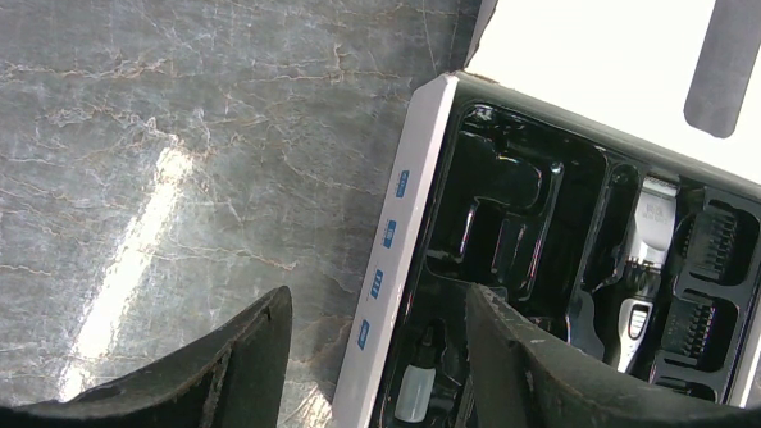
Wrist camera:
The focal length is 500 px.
The small bottle near (418, 381) sits, compared with the black-and-silver handheld electric clipper near (654, 218), to the left in the photo.
The vertical direction in the picture that takes the black-and-silver handheld electric clipper near (654, 218) to the small bottle near (418, 381) is down.
